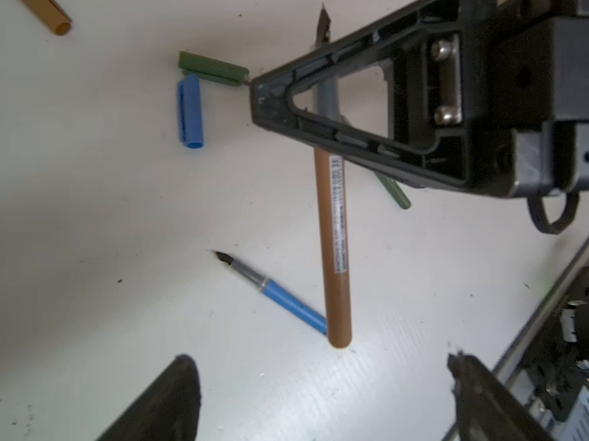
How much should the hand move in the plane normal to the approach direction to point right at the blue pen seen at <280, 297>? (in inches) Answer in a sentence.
To center the blue pen seen at <280, 297> on the tool axis, the gripper moves 1.3 inches left and 4.0 inches down.
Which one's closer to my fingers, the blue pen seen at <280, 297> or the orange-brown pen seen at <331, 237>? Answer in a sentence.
Between the blue pen seen at <280, 297> and the orange-brown pen seen at <331, 237>, the closer to the fingers is the orange-brown pen.
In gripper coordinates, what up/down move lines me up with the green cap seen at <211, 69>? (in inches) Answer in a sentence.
The gripper's vertical error to the green cap seen at <211, 69>, expressed in its own frame, is 1.6 inches up.
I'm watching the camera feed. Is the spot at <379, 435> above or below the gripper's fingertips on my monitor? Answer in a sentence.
In the photo, the spot at <379, 435> is below the gripper's fingertips.
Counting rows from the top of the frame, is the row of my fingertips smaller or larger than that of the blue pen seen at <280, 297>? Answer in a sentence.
The row number is larger for the fingertips.
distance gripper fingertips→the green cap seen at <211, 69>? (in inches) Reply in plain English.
Distance from the fingertips to the green cap seen at <211, 69>: 10.1 inches.
